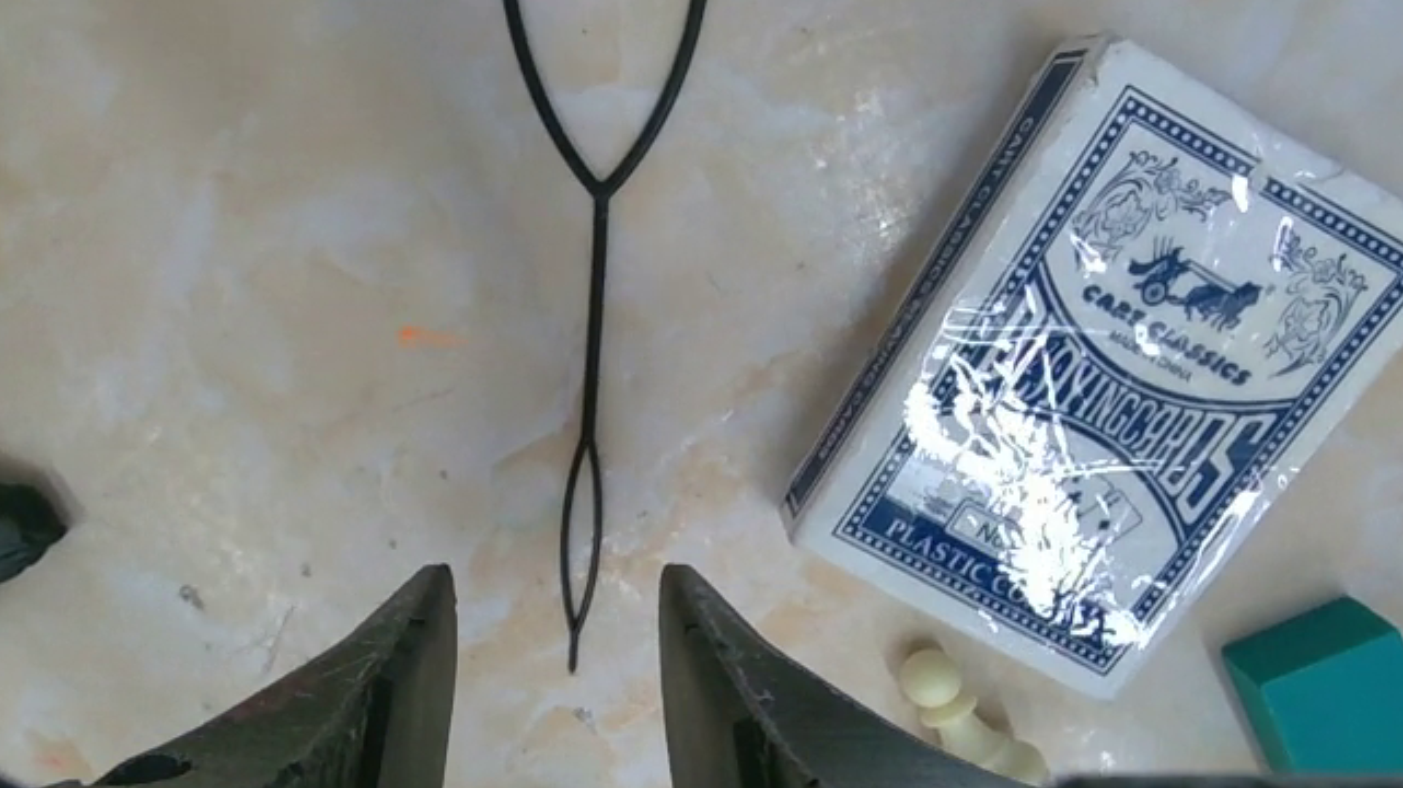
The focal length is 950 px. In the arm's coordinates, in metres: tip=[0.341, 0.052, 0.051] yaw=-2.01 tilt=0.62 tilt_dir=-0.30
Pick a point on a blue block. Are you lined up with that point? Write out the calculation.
Blue block: pixel (1327, 684)
Where the gripper would land if lowered straight down: (578, 513)
Error right in the picture: about 0.138 m
Error up in the picture: about -0.025 m
Picture right, in the arm's axes = (cos(yaw), sin(yaw)) = (cos(-2.01), sin(-2.01)) = (-0.425, -0.905)
Picture up, in the arm's axes = (-sin(yaw), cos(yaw)) = (0.905, -0.425)
Move = error right * picture right + error up * picture up = 0.138 * (-0.425, -0.905) + (-0.025) * (0.905, -0.425) = (-0.081, -0.114) m
New position = tip + move = (0.341, 0.052) + (-0.081, -0.114) = (0.260, -0.062) m
Distance to move = sqrt((-0.081)^2 + (-0.114)^2) = 0.140 m
Lined up (within 0.02 m)? 0.140 >= 0.02, so no
